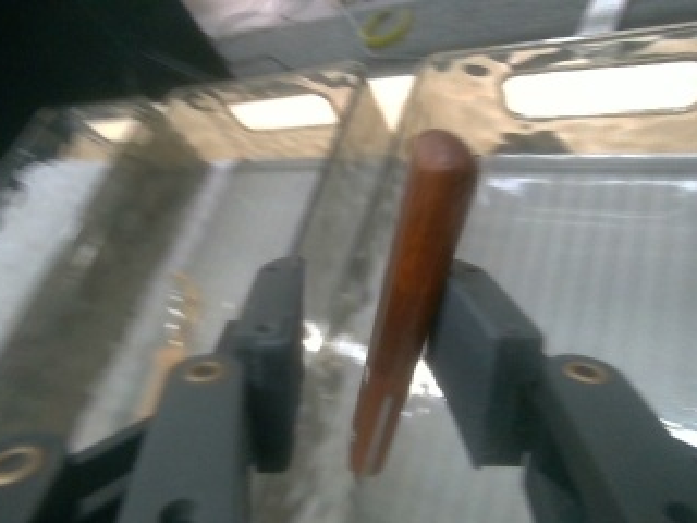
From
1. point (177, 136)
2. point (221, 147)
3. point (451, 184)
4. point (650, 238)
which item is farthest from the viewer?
point (221, 147)

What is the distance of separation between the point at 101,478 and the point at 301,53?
171.9 cm

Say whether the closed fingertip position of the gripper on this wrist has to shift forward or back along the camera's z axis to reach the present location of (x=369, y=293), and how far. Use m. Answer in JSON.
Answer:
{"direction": "forward", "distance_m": 0.101}

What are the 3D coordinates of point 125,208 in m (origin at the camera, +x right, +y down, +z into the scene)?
(-0.150, -0.036, 0.308)

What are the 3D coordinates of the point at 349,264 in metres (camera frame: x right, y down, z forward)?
(0.000, 0.001, 0.199)

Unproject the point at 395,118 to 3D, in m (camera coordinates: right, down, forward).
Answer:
(0.028, -0.087, 0.290)

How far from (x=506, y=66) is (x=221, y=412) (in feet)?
0.725

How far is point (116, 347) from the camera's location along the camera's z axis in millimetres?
306

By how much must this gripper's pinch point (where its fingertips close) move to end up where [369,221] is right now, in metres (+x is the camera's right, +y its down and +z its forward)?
(0.006, -0.026, 0.097)

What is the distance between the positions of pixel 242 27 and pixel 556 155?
189.7cm

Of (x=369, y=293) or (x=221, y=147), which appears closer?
(x=369, y=293)

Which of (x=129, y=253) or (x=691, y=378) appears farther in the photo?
(x=129, y=253)

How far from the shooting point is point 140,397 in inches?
11.91

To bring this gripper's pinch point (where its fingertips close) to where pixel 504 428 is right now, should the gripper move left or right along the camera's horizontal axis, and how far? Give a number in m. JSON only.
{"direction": "right", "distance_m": 0.022}

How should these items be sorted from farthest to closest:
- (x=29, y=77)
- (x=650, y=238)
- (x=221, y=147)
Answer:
1. (x=29, y=77)
2. (x=221, y=147)
3. (x=650, y=238)

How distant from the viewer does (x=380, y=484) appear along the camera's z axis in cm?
22.0

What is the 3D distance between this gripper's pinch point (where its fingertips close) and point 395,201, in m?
0.121

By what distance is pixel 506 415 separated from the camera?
3.00 inches

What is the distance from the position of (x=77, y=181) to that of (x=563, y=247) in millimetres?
428

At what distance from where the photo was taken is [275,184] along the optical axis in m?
0.352

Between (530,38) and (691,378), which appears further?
(530,38)

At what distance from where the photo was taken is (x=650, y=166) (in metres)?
0.246

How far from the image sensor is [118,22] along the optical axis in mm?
1313

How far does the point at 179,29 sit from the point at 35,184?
1273mm

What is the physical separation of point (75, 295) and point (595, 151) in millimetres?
309

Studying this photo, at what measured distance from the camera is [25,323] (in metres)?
0.277

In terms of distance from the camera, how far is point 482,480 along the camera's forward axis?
0.207 m
